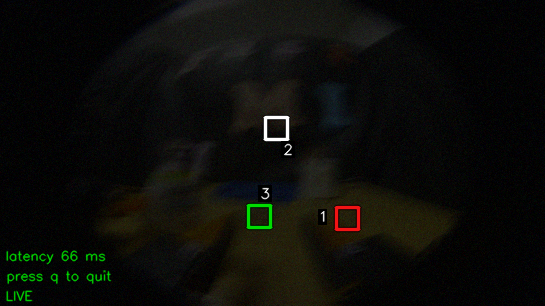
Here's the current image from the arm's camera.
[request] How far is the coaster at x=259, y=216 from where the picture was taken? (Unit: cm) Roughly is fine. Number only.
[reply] 36
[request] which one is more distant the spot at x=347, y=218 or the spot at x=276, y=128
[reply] spot at x=276, y=128
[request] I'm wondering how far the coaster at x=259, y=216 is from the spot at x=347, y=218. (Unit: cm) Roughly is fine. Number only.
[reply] 26
